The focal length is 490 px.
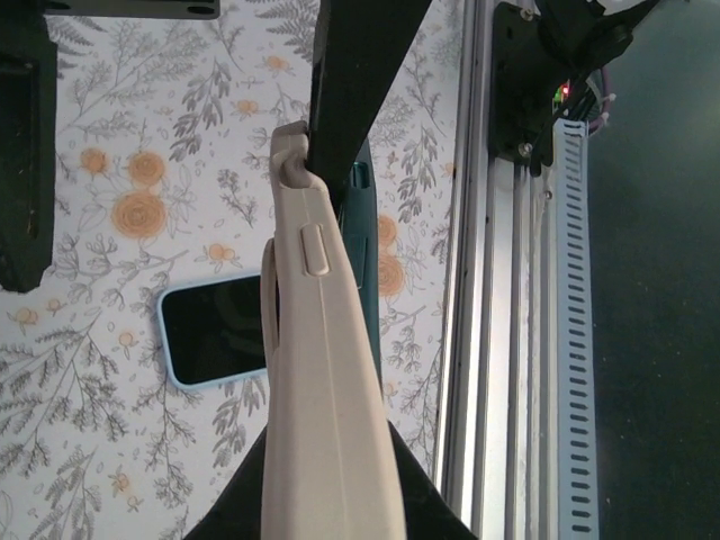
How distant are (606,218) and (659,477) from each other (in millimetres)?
249

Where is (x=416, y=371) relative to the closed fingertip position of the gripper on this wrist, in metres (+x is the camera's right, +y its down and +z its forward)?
(0.052, 0.050, 0.312)

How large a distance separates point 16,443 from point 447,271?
1.155 feet

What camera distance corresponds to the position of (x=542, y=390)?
1.441 feet

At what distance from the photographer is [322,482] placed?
5.2 centimetres

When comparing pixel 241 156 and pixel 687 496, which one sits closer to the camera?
pixel 241 156

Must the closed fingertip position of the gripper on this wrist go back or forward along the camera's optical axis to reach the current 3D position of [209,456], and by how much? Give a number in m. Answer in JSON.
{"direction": "forward", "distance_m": 0.238}

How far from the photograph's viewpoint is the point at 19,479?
0.946 ft

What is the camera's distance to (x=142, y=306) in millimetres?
344

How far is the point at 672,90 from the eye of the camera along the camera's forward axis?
62.7 cm

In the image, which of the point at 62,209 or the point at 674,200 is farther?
the point at 674,200

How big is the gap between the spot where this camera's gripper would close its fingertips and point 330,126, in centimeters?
6.4

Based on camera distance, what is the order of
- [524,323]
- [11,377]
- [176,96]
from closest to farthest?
[11,377]
[176,96]
[524,323]

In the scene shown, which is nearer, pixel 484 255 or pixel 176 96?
pixel 176 96

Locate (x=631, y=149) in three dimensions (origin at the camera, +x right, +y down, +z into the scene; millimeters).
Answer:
(303, -136, 571)

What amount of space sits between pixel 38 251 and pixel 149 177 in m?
0.270

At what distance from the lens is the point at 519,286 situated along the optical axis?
464mm

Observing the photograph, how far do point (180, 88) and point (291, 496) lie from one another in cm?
42.0

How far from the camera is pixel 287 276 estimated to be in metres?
0.075

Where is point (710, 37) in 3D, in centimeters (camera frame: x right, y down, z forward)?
(46.7, -31.1, 68.8)

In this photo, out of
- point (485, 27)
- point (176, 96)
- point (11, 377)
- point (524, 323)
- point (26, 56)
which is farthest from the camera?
point (485, 27)

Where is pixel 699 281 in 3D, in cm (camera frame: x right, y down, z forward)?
(35.8, 1.2, 54.5)

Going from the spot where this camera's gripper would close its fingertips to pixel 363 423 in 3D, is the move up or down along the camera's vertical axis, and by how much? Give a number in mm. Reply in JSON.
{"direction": "up", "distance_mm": 17}

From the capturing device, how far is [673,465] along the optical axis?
1.521ft

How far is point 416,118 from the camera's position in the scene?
0.483 meters

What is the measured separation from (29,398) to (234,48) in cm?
33.2

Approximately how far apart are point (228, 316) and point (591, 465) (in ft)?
1.094
